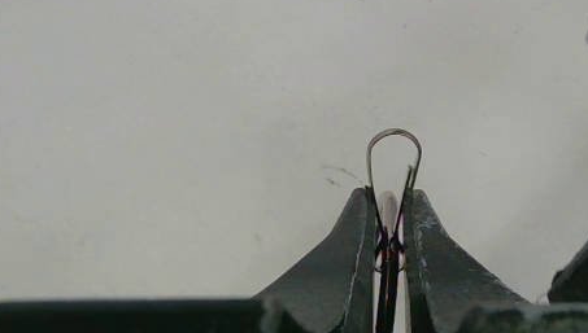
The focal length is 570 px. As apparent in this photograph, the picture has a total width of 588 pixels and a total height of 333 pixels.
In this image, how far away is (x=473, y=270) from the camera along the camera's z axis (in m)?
0.088

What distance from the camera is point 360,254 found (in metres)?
0.096

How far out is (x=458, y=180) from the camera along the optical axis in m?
0.469

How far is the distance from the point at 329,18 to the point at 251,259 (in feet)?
1.016

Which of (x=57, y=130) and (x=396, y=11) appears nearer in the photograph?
(x=57, y=130)

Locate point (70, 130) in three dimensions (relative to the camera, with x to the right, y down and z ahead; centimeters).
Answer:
(-17.8, -3.1, 50.1)

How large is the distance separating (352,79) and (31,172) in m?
0.281

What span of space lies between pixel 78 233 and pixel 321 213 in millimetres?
172

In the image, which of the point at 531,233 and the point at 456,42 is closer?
the point at 531,233

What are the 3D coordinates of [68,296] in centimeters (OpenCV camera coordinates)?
(-14.3, 8.3, 40.4)

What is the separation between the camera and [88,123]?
1.661ft

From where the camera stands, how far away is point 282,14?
61.9 centimetres

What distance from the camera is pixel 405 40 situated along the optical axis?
596 mm

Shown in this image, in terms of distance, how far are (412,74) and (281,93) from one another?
0.136 meters

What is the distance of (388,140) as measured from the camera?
50.0cm

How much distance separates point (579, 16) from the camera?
64.5cm

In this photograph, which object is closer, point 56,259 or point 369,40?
point 56,259

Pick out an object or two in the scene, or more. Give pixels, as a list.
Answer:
- thin silver metal keyring (395, 154)
